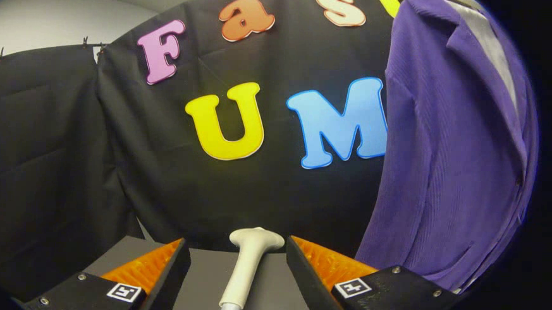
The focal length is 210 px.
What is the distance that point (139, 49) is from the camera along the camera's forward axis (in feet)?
2.200

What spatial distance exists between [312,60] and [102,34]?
1587mm

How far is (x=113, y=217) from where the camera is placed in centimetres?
71.3

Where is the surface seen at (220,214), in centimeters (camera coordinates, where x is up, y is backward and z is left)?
(-29.4, -82.1, 22.7)

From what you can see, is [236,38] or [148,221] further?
[148,221]

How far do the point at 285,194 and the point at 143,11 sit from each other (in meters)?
2.466

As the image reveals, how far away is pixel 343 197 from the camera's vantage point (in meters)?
0.742

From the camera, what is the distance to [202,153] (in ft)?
2.529

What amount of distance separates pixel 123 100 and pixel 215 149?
20.91 inches

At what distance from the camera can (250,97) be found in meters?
0.708

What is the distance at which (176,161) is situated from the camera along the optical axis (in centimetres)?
78.4

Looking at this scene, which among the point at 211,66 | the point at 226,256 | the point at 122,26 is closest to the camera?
the point at 226,256

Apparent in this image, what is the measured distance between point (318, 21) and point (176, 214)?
111.2 cm

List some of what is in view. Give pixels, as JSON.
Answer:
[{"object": "purple garment", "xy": [446, 151]}]

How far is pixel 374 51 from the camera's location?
23.57 inches

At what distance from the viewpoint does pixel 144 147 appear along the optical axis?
0.768 m

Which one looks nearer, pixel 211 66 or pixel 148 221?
pixel 211 66

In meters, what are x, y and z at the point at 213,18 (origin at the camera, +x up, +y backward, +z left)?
(0.637, -0.636, 0.216)
